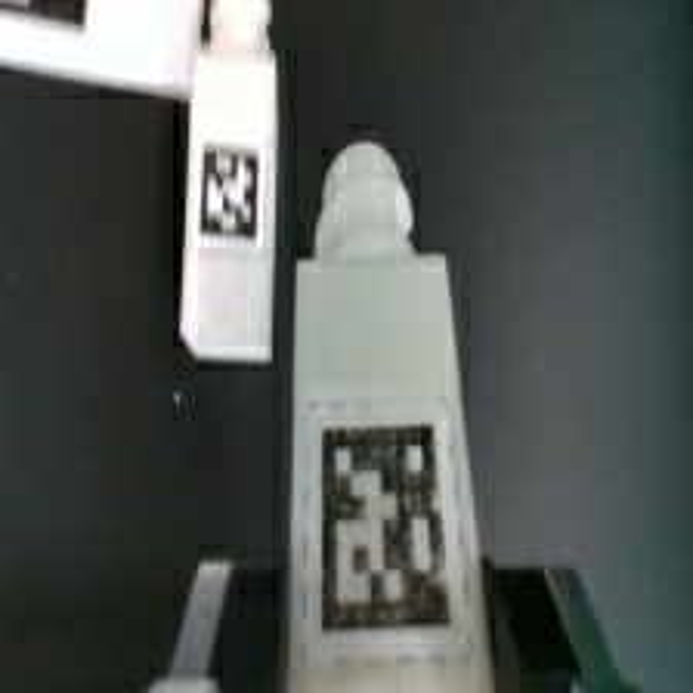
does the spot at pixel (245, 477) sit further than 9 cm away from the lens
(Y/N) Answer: Y
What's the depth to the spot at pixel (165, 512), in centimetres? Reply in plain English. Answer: Measured from the camera, the spot at pixel (165, 512) is 19.0 cm away.
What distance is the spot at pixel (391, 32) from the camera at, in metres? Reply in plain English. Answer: Seen from the camera, the spot at pixel (391, 32) lies at a depth of 0.223 m.
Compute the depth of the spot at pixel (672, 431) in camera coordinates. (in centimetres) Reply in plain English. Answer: In camera coordinates, the spot at pixel (672, 431) has a depth of 22.4 cm.
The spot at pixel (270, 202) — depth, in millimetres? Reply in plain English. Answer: From the lens, the spot at pixel (270, 202) is about 178 mm away.
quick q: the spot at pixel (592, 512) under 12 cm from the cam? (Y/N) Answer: N
